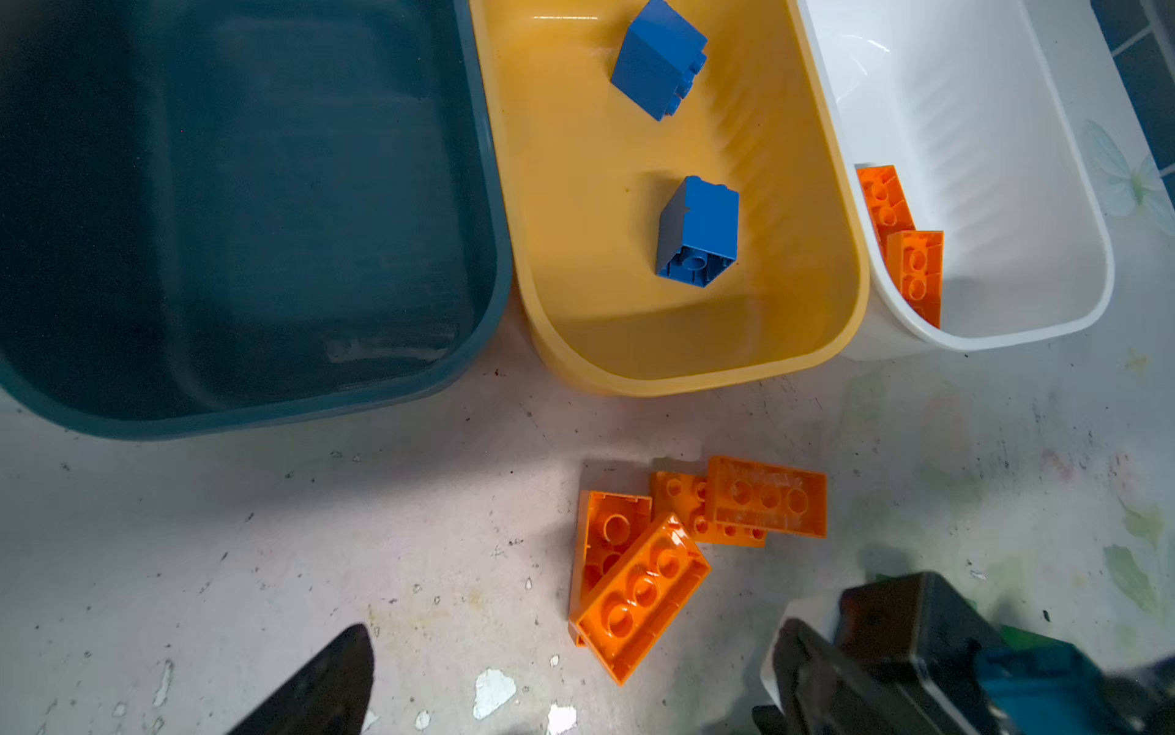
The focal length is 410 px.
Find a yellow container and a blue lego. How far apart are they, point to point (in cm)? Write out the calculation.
Yellow container: pixel (634, 332), depth ≈ 23.0 cm
Blue lego: pixel (658, 65), depth ≈ 22.9 cm
Difference across the image ≈ 14.0 cm
Depth difference = 23.0 − 22.9 = 0.1 cm
Distance = √(difference across the image² + depth difference²) = √(14.0² + 0.1²) = 14.0 cm
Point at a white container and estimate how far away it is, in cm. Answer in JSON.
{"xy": [944, 103], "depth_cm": 27.7}
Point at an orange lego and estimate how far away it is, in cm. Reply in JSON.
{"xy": [630, 608], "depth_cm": 17.6}
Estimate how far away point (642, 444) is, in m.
0.23
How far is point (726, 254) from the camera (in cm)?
21.1
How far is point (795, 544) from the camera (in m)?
0.24
